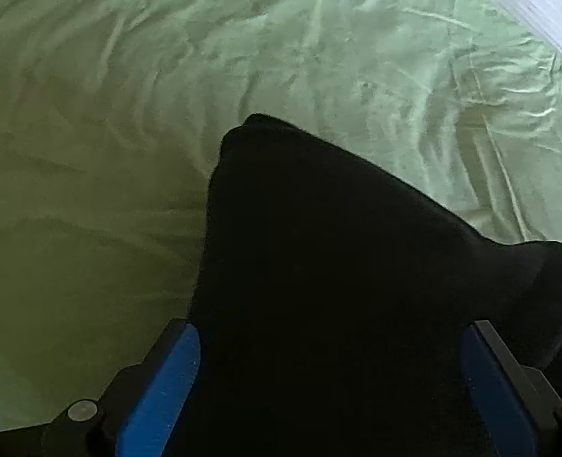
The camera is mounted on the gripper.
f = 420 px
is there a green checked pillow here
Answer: no
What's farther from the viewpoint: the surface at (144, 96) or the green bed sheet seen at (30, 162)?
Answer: That would be the surface at (144, 96).
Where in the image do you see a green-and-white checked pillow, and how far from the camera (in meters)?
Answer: I don't see any green-and-white checked pillow in this image.
